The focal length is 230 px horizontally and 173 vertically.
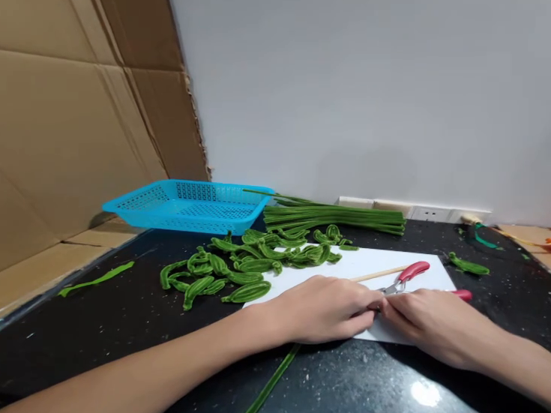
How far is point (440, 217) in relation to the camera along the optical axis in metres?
0.496

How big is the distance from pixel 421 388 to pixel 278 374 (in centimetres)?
14.0

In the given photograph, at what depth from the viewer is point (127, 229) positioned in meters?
0.515

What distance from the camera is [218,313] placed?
11.86 inches

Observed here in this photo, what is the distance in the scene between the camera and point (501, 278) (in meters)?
0.308

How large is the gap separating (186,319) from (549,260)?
0.614 meters

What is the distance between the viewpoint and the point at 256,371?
0.214 m

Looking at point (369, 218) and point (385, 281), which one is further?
point (369, 218)

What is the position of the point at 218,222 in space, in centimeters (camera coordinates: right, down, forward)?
(-11.1, 4.5, 50.2)

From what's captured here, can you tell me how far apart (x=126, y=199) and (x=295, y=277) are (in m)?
0.414

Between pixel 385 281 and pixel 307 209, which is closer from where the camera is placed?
pixel 385 281

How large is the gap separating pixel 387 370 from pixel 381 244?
268mm

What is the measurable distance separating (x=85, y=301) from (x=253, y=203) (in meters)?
0.357

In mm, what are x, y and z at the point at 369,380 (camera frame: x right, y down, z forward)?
(92, 226, 194)

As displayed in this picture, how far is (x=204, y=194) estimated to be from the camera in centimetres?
62.1

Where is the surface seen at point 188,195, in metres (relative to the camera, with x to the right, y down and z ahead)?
(-0.208, -0.033, 0.635)

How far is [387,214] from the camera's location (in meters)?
0.468

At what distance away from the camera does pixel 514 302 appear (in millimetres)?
263

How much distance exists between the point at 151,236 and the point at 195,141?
0.904 ft

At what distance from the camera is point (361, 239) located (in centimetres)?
43.6
